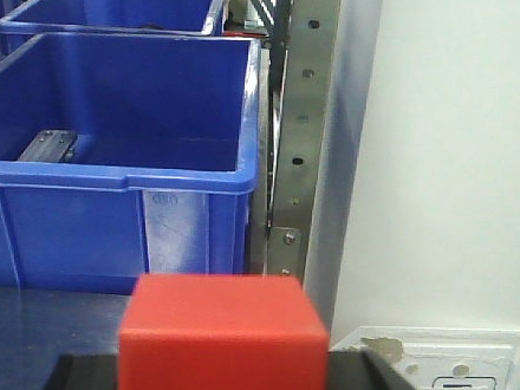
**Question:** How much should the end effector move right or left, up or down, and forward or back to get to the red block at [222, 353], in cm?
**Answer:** 0.1 cm right, 2.3 cm up, 2.6 cm back

